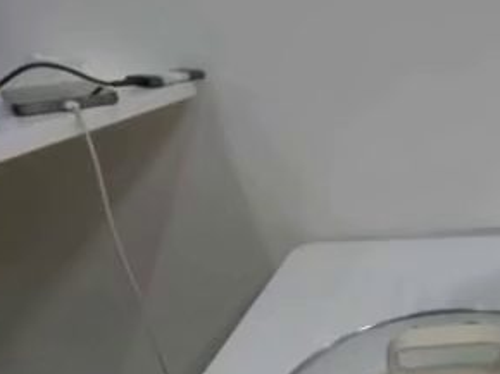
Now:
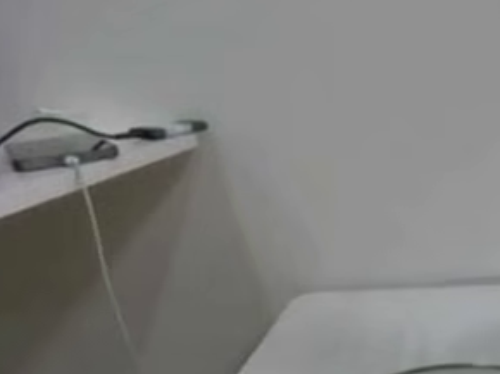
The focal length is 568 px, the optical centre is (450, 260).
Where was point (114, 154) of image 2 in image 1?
[114, 100]
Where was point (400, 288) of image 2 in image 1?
[399, 238]
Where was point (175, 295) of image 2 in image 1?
[174, 246]
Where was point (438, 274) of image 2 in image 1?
[436, 225]
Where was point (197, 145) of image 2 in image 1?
[195, 93]
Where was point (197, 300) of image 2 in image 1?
[197, 251]
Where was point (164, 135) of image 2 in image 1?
[162, 83]
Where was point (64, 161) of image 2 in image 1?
[64, 105]
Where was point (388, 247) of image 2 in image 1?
[387, 197]
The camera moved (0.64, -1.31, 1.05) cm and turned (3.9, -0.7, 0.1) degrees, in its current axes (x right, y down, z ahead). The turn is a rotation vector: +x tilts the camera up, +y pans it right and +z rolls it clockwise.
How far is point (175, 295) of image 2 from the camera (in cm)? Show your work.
Match in image 1: (174, 246)
Lens distortion: small
Corrected for the turn = (174, 246) rotated by (-3.9, 0.7, -0.1) degrees = (182, 285)
Shift in y = 285 - 295 = -10 px
Pixels from centre = 285 - 260 = 25 px
Depth = (focal length × move down - pixels from centre × move ahead) / shift = (568 × (-1.31) - 25 × 1.05) / (-10) = (-744.08 - 26.25) / (-10) = -770.33 / (-10) = 77.0 cm
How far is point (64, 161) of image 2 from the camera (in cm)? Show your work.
Match in image 1: (64, 105)
Lens distortion: too large to triangulate
Depth by eye ≈ 48.7 cm
